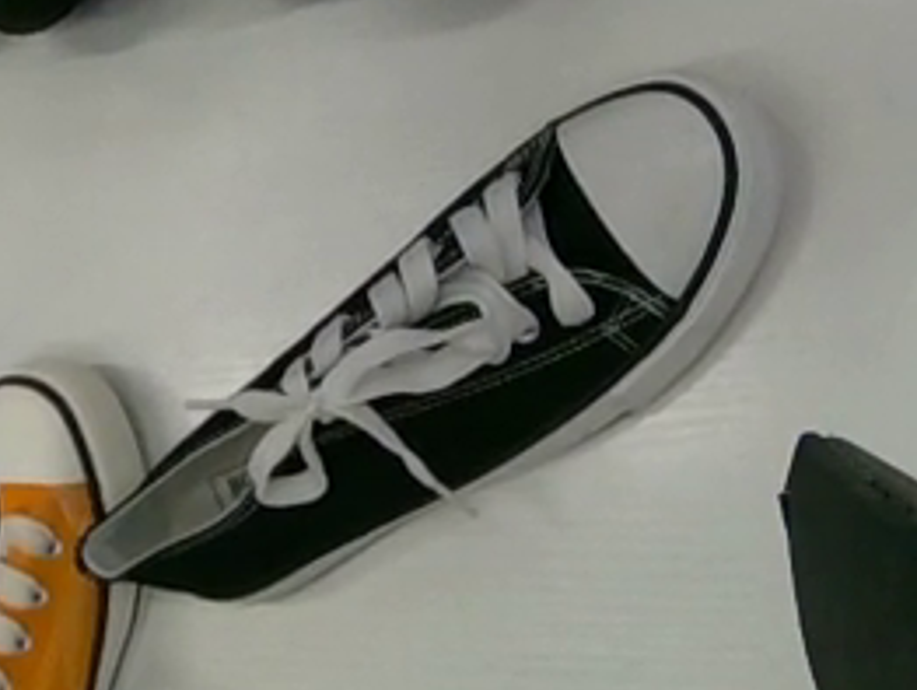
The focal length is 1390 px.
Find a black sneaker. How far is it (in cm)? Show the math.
Pixel: (579, 278)
Edge pixels: (210, 597), (759, 124)
Span in pixels = sqrt((759 - 210)^2 + (597 - 124)^2) = 725 px
Real span: about 23.9 cm
Depth = focal length * real span / span in pixels = 1390 * 23.9 / 725 = 45.8 cm
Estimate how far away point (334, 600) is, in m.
0.49
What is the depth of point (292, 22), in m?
0.53
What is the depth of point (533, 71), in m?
0.49
